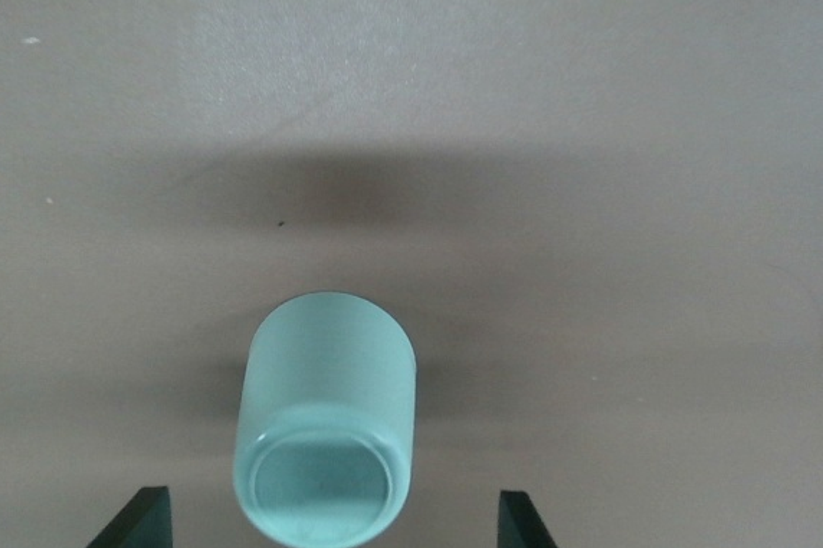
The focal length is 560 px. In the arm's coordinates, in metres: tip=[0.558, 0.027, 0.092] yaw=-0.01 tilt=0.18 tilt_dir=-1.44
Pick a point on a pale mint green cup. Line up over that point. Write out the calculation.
Pale mint green cup: pixel (327, 406)
Going straight down, the gripper lands at: (341, 483)
Error right in the image ≈ -0.004 m
Error up in the image ≈ 0.025 m
Image right, in the arm's axes = (cos(yaw), sin(yaw)) = (cos(-0.01), sin(-0.01)) = (1.000, -0.010)
Image up, in the arm's axes = (-sin(yaw), cos(yaw)) = (0.010, 1.000)
Move = error right * image right + error up * image up = -0.004 * (1.000, -0.010) + 0.025 * (0.010, 1.000) = (-0.004, 0.025) m
Target = tip + move = (0.558, 0.027) + (-0.004, 0.025) = (0.554, 0.052) m
Distance to move = sqrt((-0.004)^2 + 0.025^2) = 0.025 m
Lined up before the move (within 0.02 m)? 0.025 >= 0.02, so no
